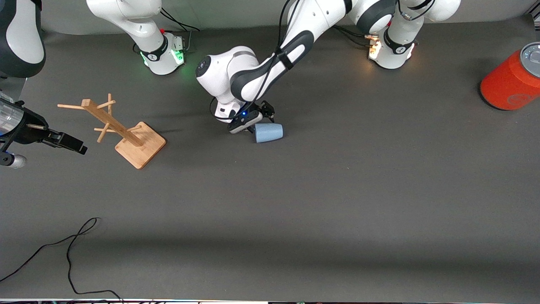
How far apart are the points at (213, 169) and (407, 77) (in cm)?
92.6
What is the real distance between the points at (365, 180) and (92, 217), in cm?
104.8
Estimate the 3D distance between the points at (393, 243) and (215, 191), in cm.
67.5
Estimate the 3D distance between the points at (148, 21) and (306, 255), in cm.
105.7
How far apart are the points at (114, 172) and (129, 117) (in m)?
0.251
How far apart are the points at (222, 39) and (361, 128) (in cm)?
77.8
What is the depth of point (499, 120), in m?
1.114
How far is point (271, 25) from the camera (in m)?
1.327
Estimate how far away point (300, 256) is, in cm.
97.5
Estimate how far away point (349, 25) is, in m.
1.316
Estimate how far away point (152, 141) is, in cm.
113.6
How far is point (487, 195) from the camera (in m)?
1.013
